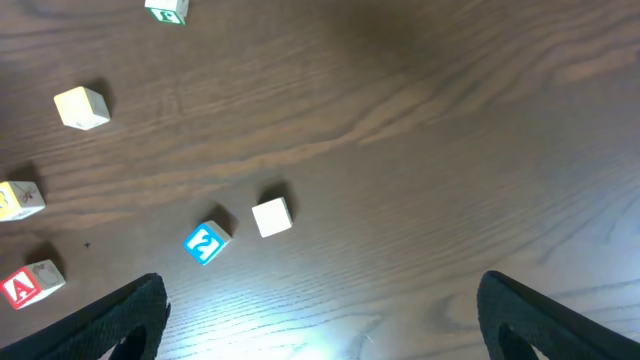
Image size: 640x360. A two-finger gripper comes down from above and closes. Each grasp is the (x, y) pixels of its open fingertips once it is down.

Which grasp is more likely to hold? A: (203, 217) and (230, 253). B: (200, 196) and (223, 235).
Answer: A

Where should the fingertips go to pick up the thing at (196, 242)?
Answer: [[193, 222], [229, 258]]

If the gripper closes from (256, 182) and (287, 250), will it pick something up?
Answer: Yes

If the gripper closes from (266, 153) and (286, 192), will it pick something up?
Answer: No

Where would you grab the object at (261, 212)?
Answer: [[250, 224], [298, 206]]

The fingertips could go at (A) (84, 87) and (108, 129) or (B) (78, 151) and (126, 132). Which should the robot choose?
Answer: A

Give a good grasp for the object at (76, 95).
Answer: [[78, 85], [101, 138]]

